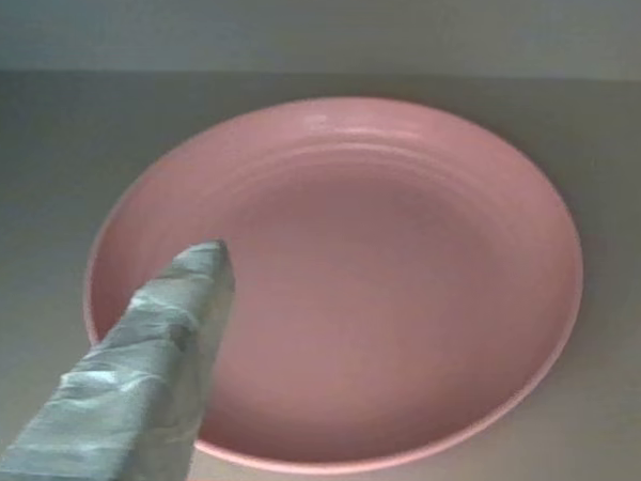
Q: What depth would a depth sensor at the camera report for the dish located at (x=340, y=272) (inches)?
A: 12.5
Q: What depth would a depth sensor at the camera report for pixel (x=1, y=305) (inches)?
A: 13.2
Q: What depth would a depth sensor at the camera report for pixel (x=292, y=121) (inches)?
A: 14.3
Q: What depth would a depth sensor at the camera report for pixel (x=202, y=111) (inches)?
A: 16.0
